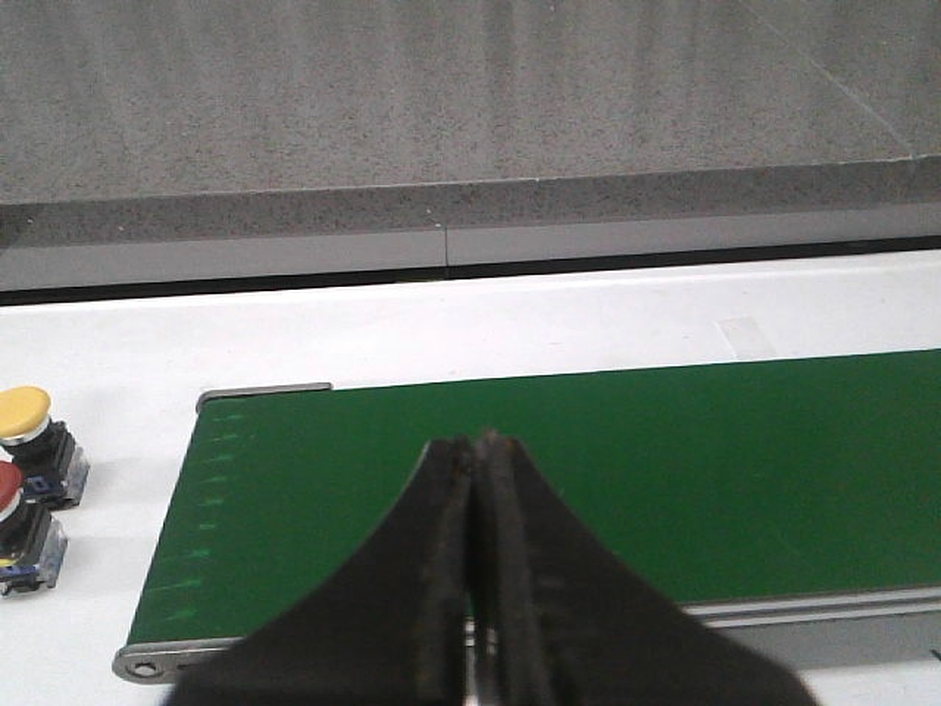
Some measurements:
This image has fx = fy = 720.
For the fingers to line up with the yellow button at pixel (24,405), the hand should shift 9.9 in left.
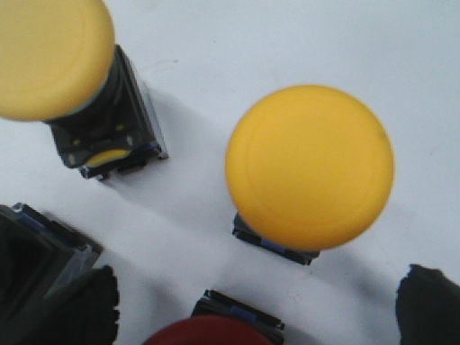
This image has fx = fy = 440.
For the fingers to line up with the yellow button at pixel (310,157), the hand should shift 0.4 in right.
